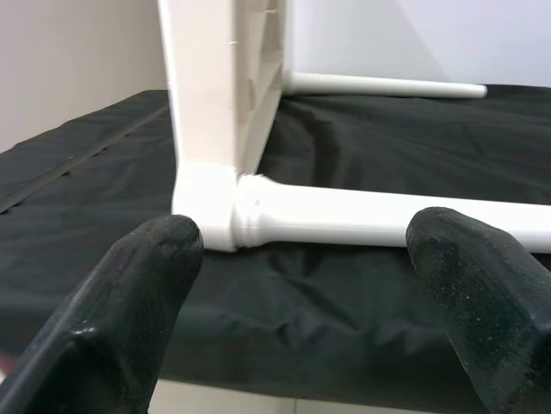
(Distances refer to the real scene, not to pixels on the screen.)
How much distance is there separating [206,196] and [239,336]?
7.9 centimetres

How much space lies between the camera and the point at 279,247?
0.22 metres

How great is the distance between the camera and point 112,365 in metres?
0.06

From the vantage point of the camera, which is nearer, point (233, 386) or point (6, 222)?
point (233, 386)

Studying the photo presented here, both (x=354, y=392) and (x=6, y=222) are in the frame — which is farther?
(x=6, y=222)

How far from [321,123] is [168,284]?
420 millimetres

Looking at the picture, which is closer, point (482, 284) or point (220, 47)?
point (482, 284)

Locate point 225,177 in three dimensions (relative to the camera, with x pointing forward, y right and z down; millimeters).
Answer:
(199, -30, -17)

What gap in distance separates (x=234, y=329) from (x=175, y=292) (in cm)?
10.5

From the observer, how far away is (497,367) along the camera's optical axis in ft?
0.22

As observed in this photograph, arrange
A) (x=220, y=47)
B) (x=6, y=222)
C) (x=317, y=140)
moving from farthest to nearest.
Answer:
(x=317, y=140)
(x=6, y=222)
(x=220, y=47)

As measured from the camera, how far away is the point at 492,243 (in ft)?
0.24

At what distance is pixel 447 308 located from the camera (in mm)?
83

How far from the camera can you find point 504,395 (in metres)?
0.07

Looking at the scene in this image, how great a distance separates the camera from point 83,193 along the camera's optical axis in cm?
29.6

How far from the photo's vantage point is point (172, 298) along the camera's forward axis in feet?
0.26

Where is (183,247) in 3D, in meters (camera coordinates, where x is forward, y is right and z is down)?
(0.087, -0.023, 0.010)

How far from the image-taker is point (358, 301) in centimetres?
18.6

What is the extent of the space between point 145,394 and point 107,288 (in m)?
0.02

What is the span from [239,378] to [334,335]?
0.06m

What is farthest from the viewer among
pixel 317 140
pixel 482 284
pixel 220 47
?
pixel 317 140

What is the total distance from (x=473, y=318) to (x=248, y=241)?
149 mm

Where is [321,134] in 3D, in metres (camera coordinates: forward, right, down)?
(0.434, 0.054, -0.090)
